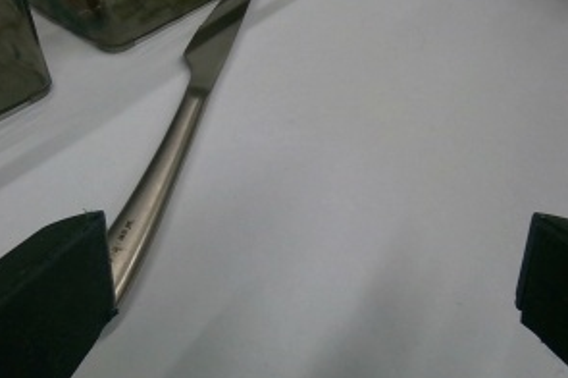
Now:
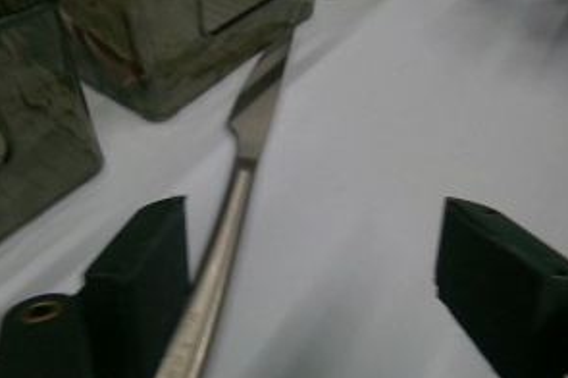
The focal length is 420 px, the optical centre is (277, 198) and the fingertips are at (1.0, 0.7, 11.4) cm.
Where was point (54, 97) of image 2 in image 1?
out of view
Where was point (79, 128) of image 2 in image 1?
[26, 46]
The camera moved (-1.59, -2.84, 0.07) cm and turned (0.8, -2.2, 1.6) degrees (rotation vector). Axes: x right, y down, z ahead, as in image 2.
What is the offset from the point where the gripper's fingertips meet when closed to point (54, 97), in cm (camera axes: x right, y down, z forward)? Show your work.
In image 1: out of view, so can't triangulate
Depth by eye ≈ 14.8 cm
Right of the camera = (x − centre x) × depth / focal length = (54 − 277) × 14.8 / 420 = -7.9 cm
Down from the camera = (y − centre y) × depth / focal length = (97 − 198) × 14.8 / 420 = -3.6 cm
From the fingertips = (right, down, depth) − fingertips = (-7.9, -3.6, 14.8) − (1.0, 0.7, 11.4) = (-8.9, -4.3, 3.4) cm
Between the fingers? no
